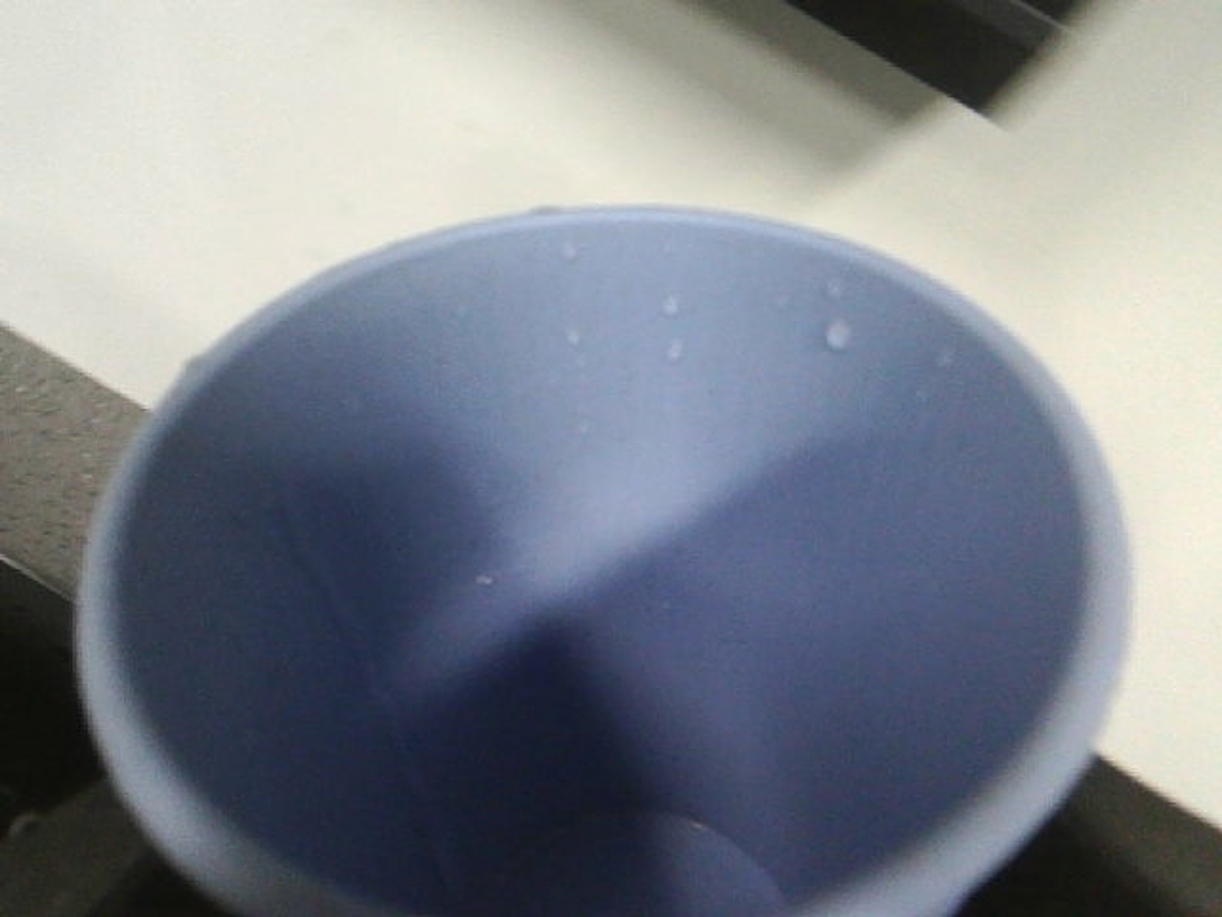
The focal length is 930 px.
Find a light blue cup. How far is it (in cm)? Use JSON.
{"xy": [613, 574], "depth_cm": 13.4}
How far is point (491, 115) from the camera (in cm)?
32.4
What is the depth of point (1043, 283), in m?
0.303
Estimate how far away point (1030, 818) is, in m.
0.062
